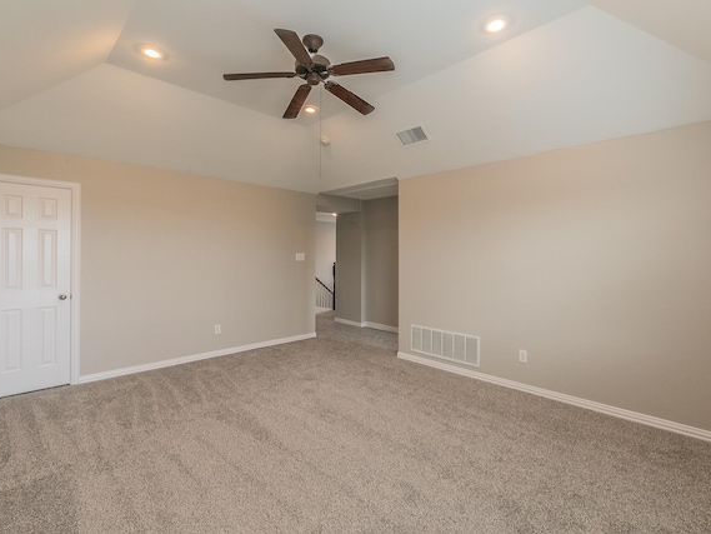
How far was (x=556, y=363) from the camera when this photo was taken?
336 cm

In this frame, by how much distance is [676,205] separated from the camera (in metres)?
2.71

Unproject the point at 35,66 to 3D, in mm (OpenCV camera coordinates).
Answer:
(-2295, -1435, 2419)

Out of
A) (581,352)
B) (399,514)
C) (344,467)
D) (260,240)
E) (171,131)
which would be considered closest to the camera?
(399,514)

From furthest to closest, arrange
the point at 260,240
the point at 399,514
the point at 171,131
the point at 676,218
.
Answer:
the point at 260,240 > the point at 171,131 > the point at 676,218 > the point at 399,514

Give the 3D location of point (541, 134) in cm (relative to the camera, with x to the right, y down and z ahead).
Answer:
(184, -130, 323)

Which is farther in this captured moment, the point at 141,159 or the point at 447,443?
the point at 141,159

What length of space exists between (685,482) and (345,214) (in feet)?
20.7

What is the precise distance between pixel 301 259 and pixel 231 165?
193cm

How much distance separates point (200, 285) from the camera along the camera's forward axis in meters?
4.72

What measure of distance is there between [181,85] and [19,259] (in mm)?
2474

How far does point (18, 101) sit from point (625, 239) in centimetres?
561

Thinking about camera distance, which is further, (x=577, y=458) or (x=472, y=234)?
(x=472, y=234)

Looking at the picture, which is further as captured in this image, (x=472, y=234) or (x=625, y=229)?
(x=472, y=234)

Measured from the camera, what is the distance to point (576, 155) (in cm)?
320

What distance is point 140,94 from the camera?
3.30 metres

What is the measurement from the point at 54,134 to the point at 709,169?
598 centimetres

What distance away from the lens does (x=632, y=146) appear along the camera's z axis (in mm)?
2898

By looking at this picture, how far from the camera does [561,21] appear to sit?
2.32 m

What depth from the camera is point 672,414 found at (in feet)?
8.97

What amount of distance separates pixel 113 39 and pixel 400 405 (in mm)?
3847

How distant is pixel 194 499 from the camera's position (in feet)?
6.49

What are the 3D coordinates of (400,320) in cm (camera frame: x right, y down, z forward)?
(66, 78, 478)
